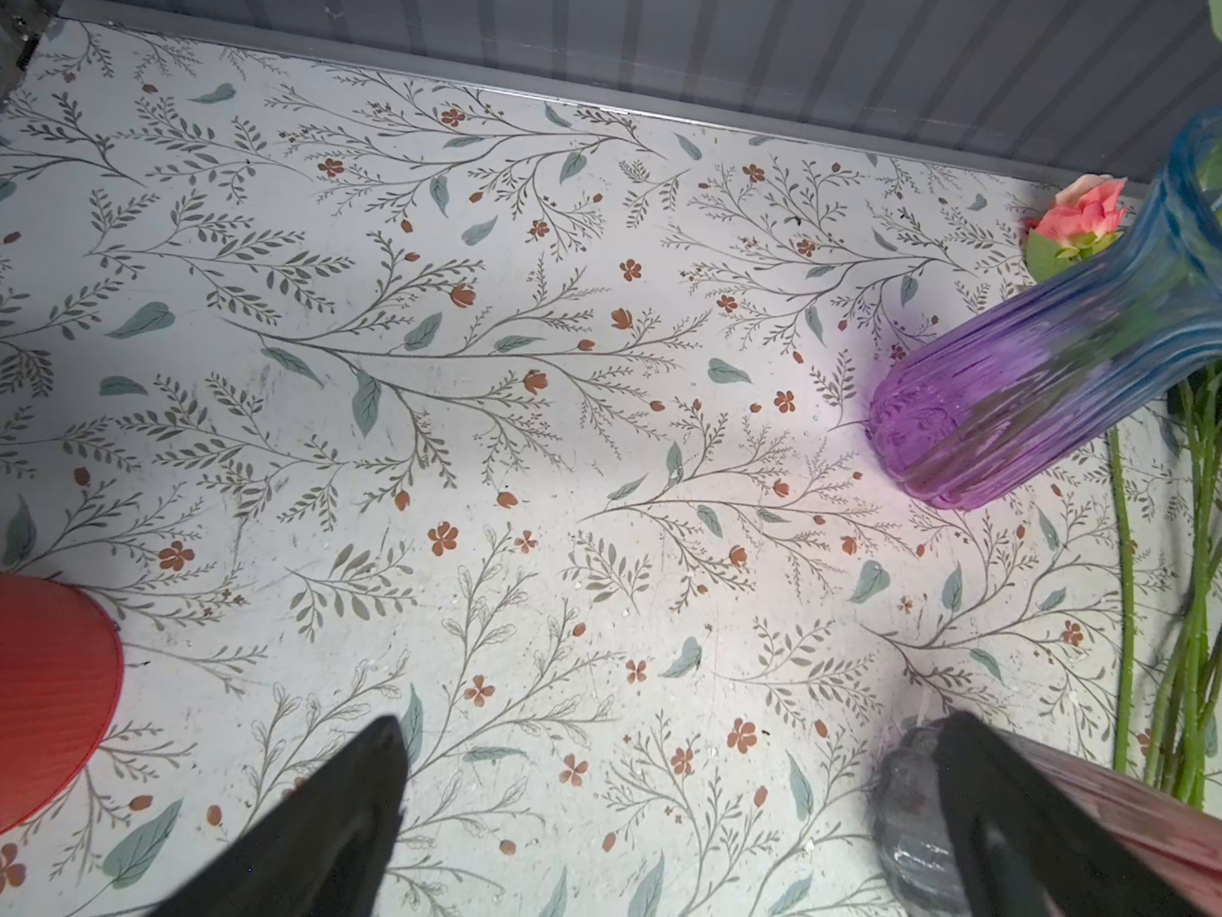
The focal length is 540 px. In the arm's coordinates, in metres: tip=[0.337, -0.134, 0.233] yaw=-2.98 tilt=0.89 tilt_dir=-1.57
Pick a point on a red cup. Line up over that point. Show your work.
Red cup: at (41, 724)
Where the gripper would land: (586, 708)
Gap right in the picture ≈ -0.218 m
Gap up in the picture ≈ -0.003 m
Picture right, in the arm's axes = (cos(yaw), sin(yaw)) = (cos(-2.98), sin(-2.98)) = (-0.987, -0.161)
Picture up, in the arm's axes = (-sin(yaw), cos(yaw)) = (0.161, -0.987)
Move = gap right × picture right + gap up × picture up = -0.218 × (-0.987, -0.161) + (-0.003) × (0.161, -0.987) = (0.215, 0.038) m
Goal = tip + move = (0.337, -0.134) + (0.215, 0.038) = (0.552, -0.096) m
Length of the move = √(0.215² + 0.038²) = 0.218 m
Already lined up (within 0.02 m)? 0.218 ≥ 0.02, so no
